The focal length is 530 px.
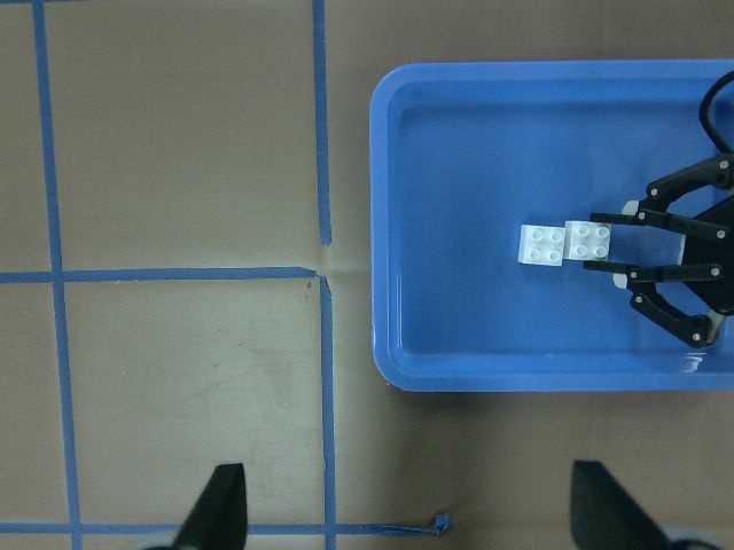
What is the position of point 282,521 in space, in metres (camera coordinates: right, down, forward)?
(-0.081, 0.226, 0.491)

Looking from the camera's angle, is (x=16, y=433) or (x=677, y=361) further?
(x=16, y=433)

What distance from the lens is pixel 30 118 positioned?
46.1cm

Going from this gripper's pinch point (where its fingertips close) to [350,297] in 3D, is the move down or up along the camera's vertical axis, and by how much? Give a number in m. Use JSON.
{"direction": "up", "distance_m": 0.040}

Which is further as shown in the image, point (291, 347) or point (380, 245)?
point (291, 347)

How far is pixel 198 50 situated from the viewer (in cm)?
45.1

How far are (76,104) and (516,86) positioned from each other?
37.2 cm

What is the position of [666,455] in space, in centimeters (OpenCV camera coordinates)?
(26.7, 16.0, 47.6)

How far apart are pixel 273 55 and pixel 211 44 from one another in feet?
0.175

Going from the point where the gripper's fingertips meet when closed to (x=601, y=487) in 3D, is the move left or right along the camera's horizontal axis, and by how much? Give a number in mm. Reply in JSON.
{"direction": "right", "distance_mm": 43}

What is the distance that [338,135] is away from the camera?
456 mm

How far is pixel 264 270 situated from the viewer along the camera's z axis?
46.9 centimetres

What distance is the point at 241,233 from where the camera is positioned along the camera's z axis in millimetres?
466

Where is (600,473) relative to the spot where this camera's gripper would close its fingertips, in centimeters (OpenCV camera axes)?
(4.6, -0.8, -2.6)

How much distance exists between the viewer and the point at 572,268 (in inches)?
18.13

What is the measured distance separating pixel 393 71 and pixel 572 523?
1.174 feet

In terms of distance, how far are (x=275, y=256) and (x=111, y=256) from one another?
0.146 metres

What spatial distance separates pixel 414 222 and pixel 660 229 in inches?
8.26

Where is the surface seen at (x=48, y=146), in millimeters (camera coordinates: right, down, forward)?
(-280, -115, 463)

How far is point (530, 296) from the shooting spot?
1.522 feet

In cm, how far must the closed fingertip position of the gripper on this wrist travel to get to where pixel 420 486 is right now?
35.2

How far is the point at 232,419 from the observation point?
0.483 m

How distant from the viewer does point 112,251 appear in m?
0.471

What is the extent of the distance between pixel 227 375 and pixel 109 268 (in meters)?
0.141
